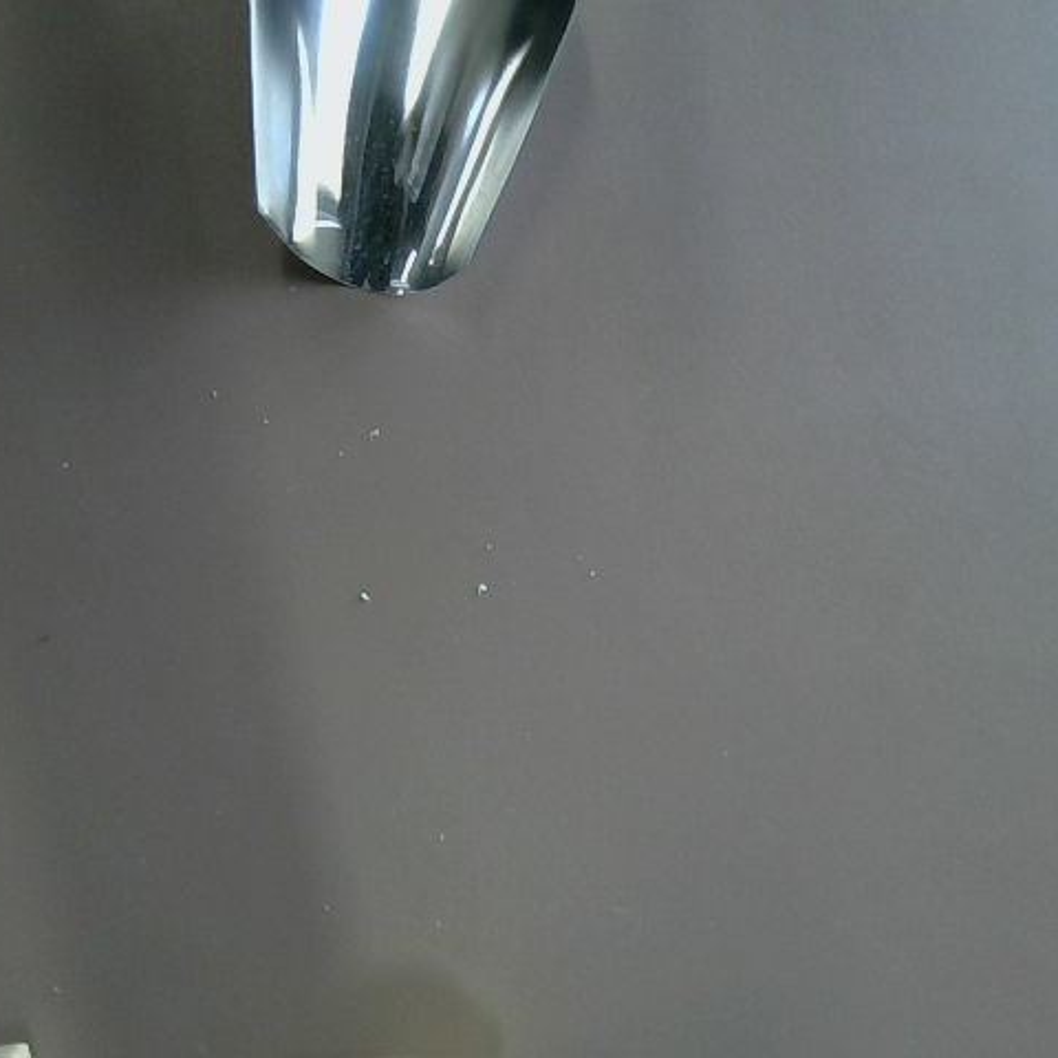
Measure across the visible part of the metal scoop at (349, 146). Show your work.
True size ≈ 8.0 cm
Endpoints: (254, 146), (521, 146)
Size in pixels = 521 - 254 = 267 px
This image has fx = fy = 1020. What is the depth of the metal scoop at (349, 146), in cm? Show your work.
Depth = focal length × true size / size in pixels = 1020 × 8.0 / 267 = 30.6 cm
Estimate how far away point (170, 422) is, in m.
0.34
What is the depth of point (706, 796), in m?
0.36
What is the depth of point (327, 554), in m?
0.34
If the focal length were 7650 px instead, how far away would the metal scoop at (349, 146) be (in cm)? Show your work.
Depth = focal length × true size / size in pixels = 7650 × 8.0 / 267 = 229.2 cm
